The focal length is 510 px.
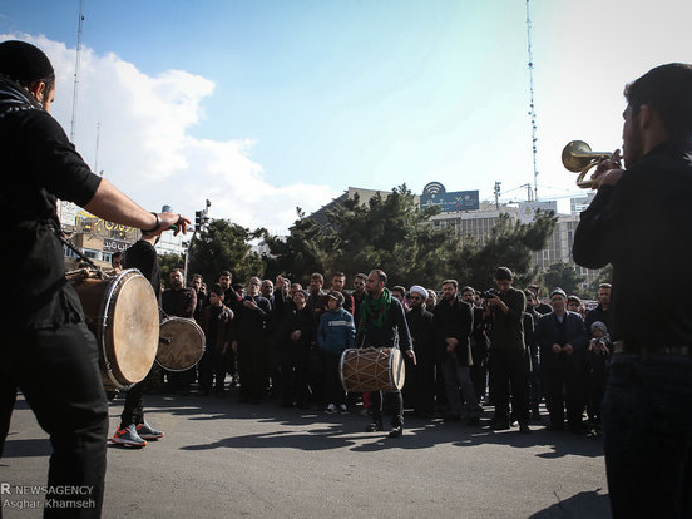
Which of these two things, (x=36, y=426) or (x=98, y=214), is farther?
(x=36, y=426)

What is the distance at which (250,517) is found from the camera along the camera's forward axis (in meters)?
3.59

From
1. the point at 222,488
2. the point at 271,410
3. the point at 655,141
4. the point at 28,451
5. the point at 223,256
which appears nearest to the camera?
the point at 655,141

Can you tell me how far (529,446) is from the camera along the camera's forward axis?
6778 mm

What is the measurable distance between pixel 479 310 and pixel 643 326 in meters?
8.25

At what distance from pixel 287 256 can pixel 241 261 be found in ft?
8.48

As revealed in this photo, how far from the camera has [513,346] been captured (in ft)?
26.7

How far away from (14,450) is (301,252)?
22.4 m

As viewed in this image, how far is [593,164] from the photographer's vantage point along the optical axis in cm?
348

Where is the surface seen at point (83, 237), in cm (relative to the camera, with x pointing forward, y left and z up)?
(4788, 2457, 205)

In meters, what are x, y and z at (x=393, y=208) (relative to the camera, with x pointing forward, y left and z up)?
(31.42, -2.86, 3.09)

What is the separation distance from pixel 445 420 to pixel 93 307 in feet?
23.3

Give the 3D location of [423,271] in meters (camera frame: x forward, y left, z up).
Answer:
(28.62, -4.28, -0.66)

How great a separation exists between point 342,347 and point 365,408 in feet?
3.72

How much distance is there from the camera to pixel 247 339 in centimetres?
1054

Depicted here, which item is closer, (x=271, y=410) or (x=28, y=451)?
(x=28, y=451)

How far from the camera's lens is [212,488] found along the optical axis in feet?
13.8

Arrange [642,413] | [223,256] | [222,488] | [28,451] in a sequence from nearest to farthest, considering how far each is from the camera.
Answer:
1. [642,413]
2. [222,488]
3. [28,451]
4. [223,256]

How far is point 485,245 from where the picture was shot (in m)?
29.3

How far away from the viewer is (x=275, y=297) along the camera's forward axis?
10783mm

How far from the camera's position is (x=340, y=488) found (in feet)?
14.4

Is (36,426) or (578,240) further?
(36,426)

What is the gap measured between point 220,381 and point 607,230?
10188 millimetres
